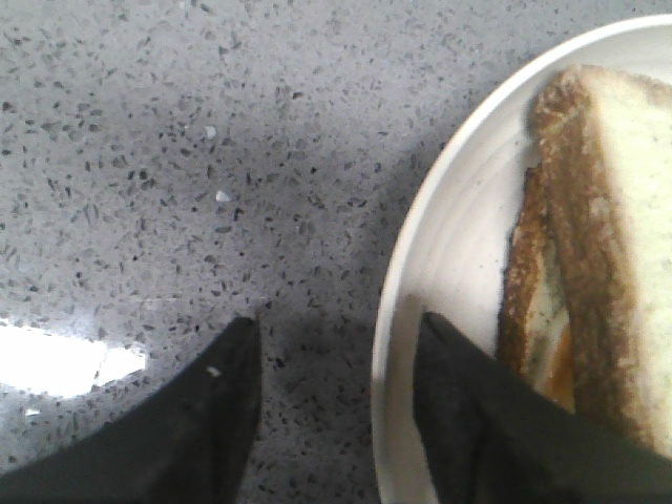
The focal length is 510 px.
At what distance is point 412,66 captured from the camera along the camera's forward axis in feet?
0.495

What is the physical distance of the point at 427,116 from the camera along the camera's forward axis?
150 millimetres

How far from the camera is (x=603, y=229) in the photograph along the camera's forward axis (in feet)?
0.368

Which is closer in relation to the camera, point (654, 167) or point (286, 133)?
point (654, 167)

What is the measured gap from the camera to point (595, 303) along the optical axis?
11.1 centimetres

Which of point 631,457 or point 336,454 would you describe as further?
point 336,454

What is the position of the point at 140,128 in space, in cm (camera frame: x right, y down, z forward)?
(-5.1, -2.6, 13.3)

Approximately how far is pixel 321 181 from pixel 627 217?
7.4 centimetres

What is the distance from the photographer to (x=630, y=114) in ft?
0.410

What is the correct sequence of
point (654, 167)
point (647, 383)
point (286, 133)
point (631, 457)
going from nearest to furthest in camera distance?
1. point (631, 457)
2. point (647, 383)
3. point (654, 167)
4. point (286, 133)

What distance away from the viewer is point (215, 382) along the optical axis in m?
0.085

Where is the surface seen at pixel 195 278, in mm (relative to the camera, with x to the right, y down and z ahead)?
(-36, 13, 132)

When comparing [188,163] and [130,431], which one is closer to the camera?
[130,431]

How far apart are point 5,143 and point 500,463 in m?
0.128

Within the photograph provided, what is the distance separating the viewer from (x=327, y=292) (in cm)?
13.9

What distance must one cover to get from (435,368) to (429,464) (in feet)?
0.067

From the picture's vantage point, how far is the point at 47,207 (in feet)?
0.416

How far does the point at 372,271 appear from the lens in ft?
0.466

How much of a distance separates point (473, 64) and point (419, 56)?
0.055ft

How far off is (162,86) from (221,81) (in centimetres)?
1.5

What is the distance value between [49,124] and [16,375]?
6.1 cm

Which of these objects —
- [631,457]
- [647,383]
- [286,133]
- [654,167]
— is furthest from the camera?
[286,133]

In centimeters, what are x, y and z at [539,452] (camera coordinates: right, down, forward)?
(2.6, 2.8, 6.6)
